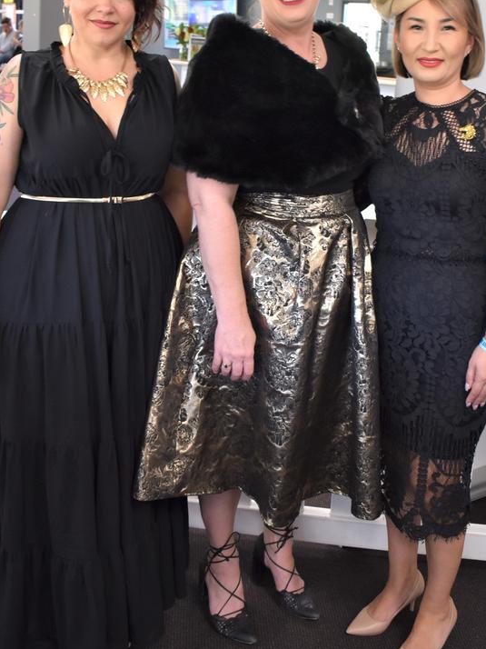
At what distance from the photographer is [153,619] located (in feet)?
5.73

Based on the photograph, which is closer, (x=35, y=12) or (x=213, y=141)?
(x=213, y=141)

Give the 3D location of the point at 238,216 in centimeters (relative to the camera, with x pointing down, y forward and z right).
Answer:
(-22, 160, -1)

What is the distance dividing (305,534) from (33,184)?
125cm

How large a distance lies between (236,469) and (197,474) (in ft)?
0.31

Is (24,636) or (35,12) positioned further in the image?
(35,12)

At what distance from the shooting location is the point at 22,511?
5.35 ft

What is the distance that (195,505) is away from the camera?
7.55 ft

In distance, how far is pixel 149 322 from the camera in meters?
1.62

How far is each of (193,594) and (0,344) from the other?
91cm

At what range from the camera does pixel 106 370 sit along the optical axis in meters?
1.58

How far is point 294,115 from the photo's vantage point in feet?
4.87

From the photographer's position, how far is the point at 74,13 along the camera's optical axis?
150cm

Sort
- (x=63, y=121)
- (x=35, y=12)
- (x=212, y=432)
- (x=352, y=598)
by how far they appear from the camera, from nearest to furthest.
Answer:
(x=63, y=121) → (x=212, y=432) → (x=352, y=598) → (x=35, y=12)

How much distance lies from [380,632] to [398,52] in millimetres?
1349

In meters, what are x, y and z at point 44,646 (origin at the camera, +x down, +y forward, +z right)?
(0.69, 1.75, -0.42)

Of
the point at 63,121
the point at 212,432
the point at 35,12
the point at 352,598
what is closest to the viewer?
the point at 63,121

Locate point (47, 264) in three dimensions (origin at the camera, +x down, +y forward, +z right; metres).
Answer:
(-0.11, 1.52, -0.37)

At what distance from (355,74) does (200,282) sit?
1.71 feet

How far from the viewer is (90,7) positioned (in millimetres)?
1473

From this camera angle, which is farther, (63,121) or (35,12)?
(35,12)

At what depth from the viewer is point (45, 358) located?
5.09ft

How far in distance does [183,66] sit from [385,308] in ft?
18.3
